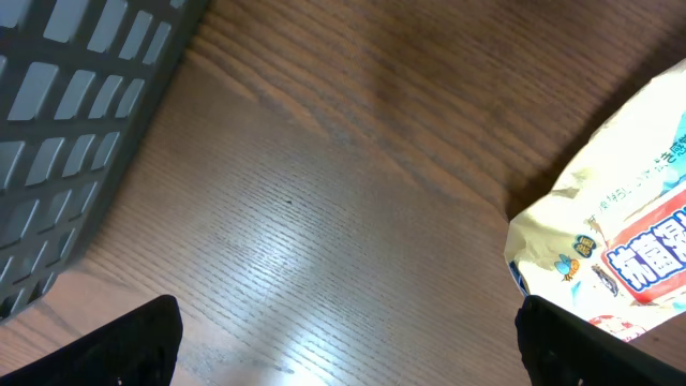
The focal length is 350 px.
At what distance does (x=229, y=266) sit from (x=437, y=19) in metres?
0.237

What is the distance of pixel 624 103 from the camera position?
0.216 m

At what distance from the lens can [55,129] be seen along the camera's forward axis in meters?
0.159

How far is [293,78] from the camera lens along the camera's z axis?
24.8 centimetres

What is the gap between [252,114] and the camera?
0.833 feet

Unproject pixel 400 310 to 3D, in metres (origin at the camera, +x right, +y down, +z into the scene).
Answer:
(0.043, 0.091, 0.271)

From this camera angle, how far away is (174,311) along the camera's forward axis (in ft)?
0.309

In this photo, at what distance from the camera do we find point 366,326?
27.4 cm

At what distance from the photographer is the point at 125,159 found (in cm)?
25.1

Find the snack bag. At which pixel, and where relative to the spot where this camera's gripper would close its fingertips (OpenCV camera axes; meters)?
(621, 236), offset (0.175, -0.007, 0.123)

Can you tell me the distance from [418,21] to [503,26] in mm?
57

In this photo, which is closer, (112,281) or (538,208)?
(538,208)

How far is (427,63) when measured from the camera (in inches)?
9.49

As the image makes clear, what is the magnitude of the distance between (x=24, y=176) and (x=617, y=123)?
32.4cm

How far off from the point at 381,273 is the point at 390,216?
0.151ft

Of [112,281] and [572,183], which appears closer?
[572,183]

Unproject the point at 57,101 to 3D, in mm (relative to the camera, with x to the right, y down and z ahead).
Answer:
(-126, -41, 150)

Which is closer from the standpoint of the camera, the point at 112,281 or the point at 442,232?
the point at 442,232
